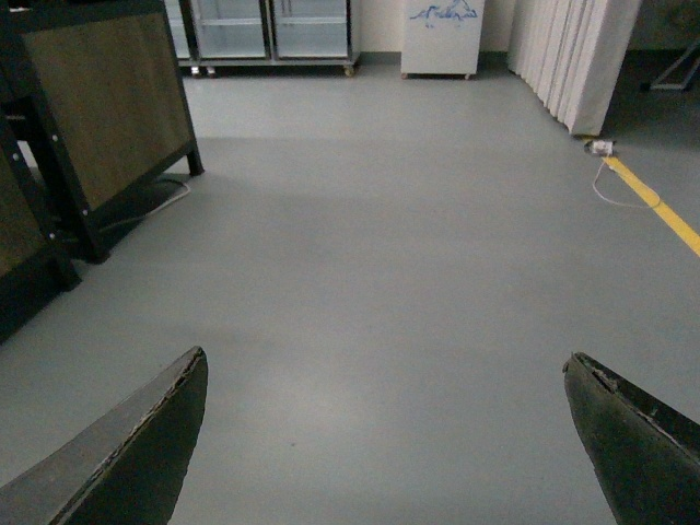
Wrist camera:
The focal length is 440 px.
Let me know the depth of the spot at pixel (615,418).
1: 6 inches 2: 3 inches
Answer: 2: 3 inches
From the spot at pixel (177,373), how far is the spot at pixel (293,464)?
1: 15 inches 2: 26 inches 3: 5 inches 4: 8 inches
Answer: 2: 26 inches
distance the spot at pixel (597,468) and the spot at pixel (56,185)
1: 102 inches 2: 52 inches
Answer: 2: 52 inches
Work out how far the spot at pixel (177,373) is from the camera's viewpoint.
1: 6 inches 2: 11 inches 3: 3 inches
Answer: 3: 3 inches
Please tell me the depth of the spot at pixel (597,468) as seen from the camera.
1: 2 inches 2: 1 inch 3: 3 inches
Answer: 3: 3 inches
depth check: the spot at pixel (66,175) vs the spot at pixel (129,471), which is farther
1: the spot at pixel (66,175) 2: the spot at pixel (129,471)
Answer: 1: the spot at pixel (66,175)
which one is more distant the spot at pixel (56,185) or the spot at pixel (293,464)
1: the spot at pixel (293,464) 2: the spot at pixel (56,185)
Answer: 2: the spot at pixel (56,185)
